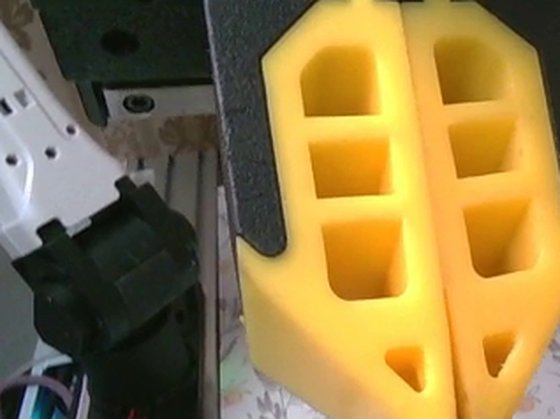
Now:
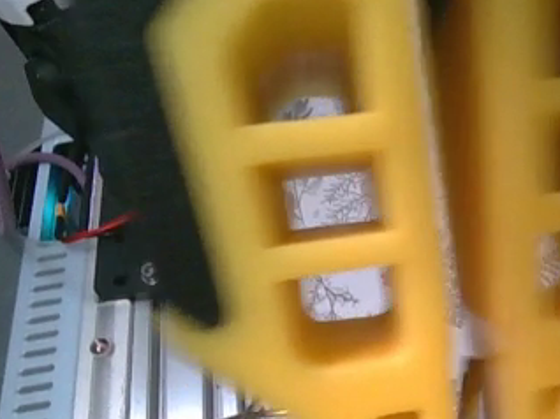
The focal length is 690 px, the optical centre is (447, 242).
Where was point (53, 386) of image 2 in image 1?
out of view
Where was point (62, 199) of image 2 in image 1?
out of view
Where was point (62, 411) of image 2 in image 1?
out of view
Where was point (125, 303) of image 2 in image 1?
out of view
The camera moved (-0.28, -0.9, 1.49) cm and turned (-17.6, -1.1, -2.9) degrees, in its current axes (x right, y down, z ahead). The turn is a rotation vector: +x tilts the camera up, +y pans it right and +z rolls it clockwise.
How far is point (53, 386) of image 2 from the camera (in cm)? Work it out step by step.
Match in image 1: out of view, so can't triangulate
Estimated depth ~ 37.8 cm
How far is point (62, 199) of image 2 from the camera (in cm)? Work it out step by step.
Match in image 1: out of view, so can't triangulate
Estimated depth ~ 45.3 cm
